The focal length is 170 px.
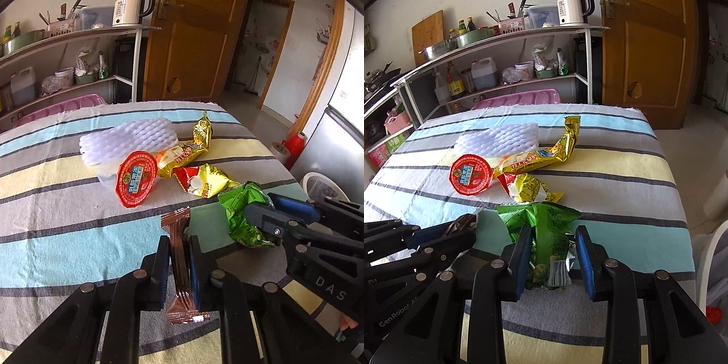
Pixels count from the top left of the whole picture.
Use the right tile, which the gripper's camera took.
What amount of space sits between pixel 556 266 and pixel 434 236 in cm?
10.3

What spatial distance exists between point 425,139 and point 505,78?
0.849m

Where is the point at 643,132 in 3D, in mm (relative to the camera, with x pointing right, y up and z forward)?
(150, 77, 228)

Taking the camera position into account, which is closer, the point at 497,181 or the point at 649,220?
the point at 649,220

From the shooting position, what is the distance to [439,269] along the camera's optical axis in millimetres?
90

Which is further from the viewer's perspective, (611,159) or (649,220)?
(611,159)

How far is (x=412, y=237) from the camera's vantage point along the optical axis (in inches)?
4.15

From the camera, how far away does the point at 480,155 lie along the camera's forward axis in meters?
0.201

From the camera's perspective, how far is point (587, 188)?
0.549ft

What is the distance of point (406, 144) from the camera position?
0.340 metres

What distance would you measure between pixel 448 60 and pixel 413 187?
3.316ft

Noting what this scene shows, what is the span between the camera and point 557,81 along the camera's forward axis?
1.066 m

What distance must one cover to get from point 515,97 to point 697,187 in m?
1.201

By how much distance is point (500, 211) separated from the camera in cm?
12.6

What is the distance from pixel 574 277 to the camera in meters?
0.111

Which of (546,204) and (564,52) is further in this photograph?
(564,52)

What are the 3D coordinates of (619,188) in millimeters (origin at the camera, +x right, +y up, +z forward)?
(74, -6, 161)
